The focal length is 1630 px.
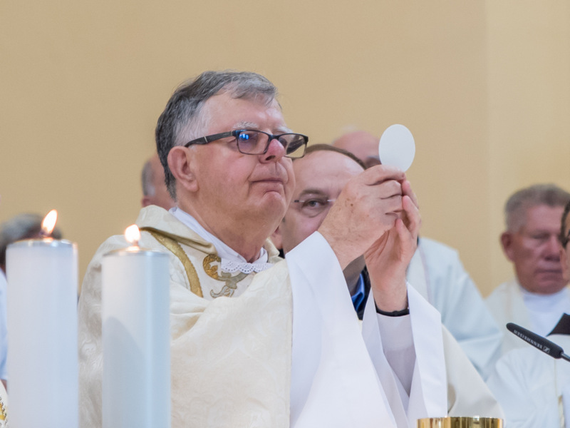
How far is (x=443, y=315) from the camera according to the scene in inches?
335

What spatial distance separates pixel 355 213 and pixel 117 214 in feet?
16.8

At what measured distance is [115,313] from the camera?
1.93m

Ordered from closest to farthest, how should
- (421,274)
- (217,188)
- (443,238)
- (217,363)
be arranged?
1. (217,363)
2. (217,188)
3. (421,274)
4. (443,238)

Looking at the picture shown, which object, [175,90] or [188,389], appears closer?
[188,389]

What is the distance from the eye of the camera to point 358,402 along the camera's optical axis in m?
3.15

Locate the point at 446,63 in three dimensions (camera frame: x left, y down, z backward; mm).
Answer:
(-1115, -1036, -11258)

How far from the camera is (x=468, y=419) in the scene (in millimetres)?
2344

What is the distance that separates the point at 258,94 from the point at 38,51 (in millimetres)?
3786

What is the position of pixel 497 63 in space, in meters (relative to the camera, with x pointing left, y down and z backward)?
(-1.50, -1.06, -11.47)

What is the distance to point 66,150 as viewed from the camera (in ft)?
27.3

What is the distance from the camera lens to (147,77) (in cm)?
886

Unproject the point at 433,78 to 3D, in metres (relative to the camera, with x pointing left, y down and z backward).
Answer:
(-1.02, -0.93, -11.19)

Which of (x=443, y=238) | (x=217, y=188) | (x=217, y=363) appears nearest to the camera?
(x=217, y=363)

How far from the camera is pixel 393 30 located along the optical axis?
11.0 meters

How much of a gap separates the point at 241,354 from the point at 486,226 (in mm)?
8135

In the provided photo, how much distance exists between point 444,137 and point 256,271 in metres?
6.60

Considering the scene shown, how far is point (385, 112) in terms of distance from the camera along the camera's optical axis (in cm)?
1087

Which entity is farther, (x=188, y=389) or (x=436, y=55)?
(x=436, y=55)

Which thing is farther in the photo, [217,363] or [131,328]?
[217,363]

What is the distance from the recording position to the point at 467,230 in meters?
11.1

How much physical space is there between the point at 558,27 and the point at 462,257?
6.41ft

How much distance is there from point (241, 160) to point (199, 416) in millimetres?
1575
